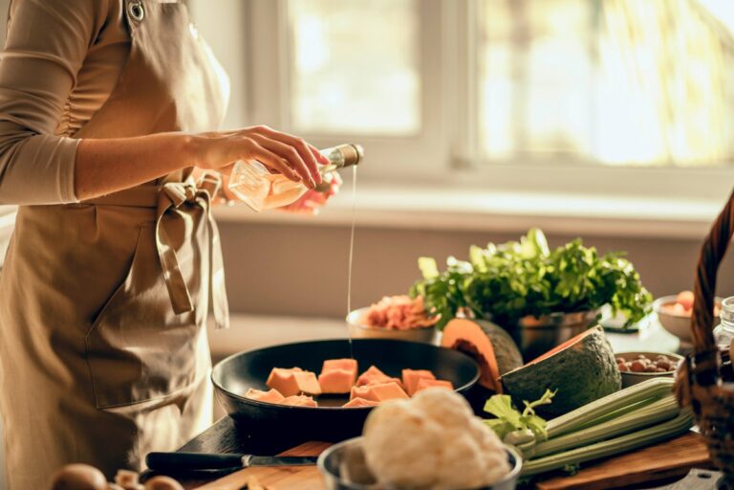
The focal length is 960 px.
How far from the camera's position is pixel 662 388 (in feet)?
4.02

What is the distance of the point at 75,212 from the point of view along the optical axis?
5.16 ft

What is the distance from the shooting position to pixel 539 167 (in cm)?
294

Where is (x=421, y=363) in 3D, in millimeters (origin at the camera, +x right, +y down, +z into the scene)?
(88, 190, 1534)

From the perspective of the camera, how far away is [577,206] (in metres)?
2.69

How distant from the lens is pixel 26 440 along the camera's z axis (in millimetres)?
1614

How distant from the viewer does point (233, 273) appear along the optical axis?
294cm

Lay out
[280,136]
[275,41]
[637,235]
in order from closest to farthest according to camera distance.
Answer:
[280,136] < [637,235] < [275,41]

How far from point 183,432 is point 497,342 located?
59 centimetres

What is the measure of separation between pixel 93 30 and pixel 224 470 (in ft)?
2.34

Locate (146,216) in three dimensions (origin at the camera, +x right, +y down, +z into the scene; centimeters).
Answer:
(-37, -5, 161)

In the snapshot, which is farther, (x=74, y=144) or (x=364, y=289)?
(x=364, y=289)

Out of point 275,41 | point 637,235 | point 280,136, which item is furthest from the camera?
point 275,41

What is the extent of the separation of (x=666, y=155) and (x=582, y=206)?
0.38 metres

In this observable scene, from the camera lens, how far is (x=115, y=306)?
1565 mm

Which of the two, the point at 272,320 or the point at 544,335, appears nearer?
the point at 544,335

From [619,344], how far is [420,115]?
1.38 meters

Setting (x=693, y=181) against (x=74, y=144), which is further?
(x=693, y=181)

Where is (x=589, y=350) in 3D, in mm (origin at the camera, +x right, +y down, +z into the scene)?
(304, 144, 1307)

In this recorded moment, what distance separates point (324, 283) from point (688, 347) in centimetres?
132

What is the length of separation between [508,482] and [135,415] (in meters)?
0.92

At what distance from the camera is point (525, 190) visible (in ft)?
9.66

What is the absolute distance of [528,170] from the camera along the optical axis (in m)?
2.95
